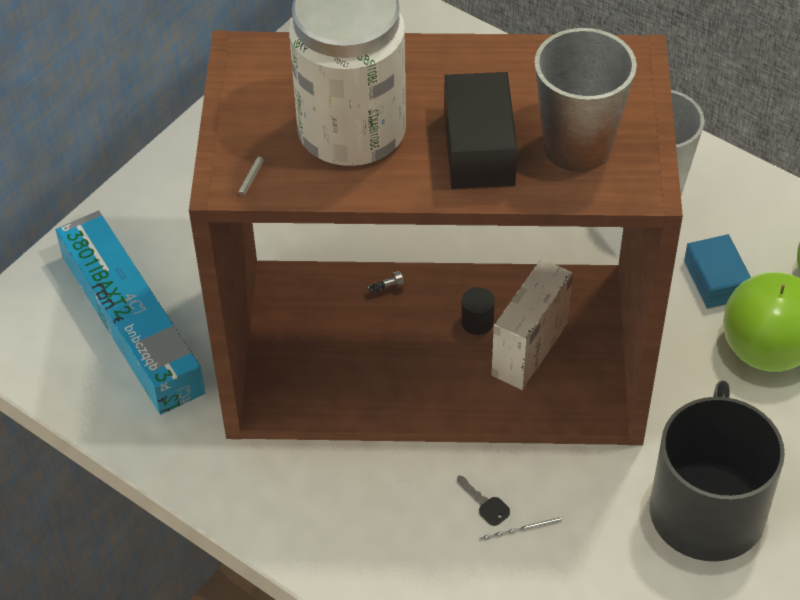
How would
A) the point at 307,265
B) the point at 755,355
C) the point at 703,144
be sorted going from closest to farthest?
the point at 755,355 → the point at 307,265 → the point at 703,144

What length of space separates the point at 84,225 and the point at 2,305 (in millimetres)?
98

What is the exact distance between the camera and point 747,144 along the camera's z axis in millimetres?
1837

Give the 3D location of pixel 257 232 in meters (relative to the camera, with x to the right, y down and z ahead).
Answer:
(-0.126, -0.060, 1.558)

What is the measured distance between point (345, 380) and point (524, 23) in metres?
0.639

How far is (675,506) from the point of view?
1314 millimetres

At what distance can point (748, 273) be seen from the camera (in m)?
1.488

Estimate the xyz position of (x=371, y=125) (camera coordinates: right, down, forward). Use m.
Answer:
(-0.019, -0.118, 1.191)

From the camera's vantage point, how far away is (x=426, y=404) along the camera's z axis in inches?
56.15

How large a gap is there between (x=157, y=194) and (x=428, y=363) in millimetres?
315

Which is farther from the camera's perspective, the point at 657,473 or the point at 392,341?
the point at 392,341

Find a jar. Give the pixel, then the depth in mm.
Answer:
(349, 78), 1152 mm

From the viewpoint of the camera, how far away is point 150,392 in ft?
4.700

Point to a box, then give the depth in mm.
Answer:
(531,324), 1388 mm

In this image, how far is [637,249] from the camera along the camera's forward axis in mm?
1362

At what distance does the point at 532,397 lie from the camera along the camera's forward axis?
142.9 centimetres

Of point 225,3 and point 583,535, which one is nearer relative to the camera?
point 583,535

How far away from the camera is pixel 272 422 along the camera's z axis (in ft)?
4.650

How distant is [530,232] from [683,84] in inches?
14.75
